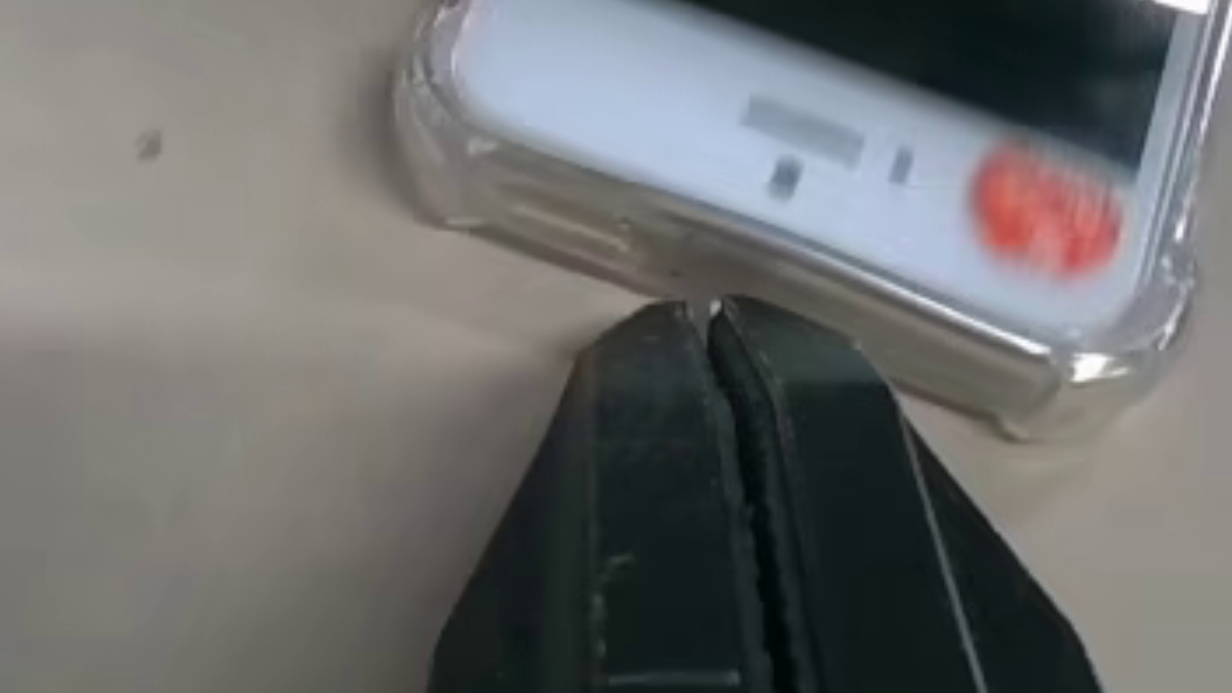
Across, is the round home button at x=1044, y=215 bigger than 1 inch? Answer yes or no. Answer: No
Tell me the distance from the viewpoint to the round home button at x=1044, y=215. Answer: 4.0 inches
